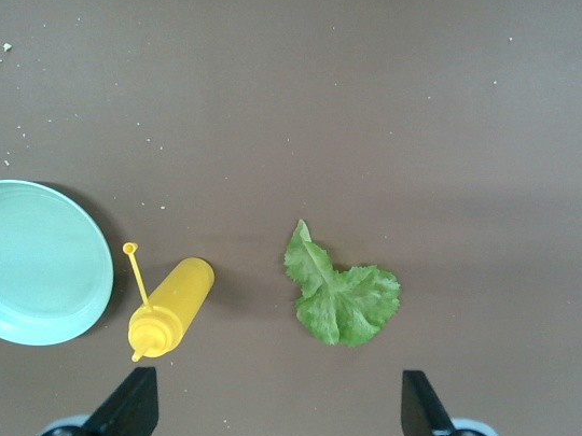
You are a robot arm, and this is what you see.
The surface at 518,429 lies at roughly 53.7 centimetres from the camera.
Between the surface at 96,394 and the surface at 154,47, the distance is 43.7 centimetres.
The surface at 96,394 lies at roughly 54.8 centimetres from the camera.
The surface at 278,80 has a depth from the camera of 45.2 centimetres.
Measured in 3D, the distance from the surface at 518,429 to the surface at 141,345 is 50.2 centimetres.
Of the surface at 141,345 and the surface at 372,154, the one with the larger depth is the surface at 372,154.
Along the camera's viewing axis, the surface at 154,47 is 45.1 centimetres out.
